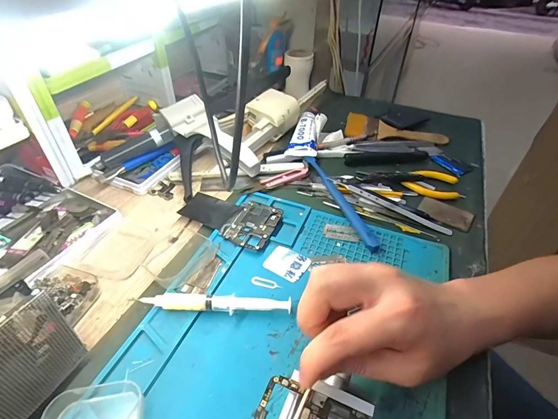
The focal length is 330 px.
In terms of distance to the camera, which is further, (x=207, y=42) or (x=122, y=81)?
(x=207, y=42)

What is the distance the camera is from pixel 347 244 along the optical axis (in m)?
0.358

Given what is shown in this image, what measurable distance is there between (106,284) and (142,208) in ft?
0.372

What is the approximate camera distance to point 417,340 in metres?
0.195

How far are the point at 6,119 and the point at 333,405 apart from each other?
1.357 ft

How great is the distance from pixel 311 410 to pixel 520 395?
460 mm

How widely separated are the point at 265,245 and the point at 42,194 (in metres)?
0.269

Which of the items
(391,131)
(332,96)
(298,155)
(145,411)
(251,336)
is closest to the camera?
(145,411)

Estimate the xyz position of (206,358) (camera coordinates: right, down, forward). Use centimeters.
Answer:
(-5.9, 12.1, 26.5)

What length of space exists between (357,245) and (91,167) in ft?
1.166

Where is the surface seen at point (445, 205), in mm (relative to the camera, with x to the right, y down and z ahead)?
(208, -5, 406)

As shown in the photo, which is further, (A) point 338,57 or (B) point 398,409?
(A) point 338,57

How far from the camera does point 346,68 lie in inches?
43.80

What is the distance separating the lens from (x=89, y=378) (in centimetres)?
25.5

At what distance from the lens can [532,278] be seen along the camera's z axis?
0.279 metres

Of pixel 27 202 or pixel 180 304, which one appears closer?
pixel 180 304

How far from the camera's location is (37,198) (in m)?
0.377

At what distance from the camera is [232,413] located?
0.236m

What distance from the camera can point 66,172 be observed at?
1.355ft

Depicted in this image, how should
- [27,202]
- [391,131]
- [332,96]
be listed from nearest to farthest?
[27,202] → [391,131] → [332,96]

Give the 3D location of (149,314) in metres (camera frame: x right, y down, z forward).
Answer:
(-0.113, 0.091, 0.285)

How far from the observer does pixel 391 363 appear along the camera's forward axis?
200 mm

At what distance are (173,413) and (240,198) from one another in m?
0.237
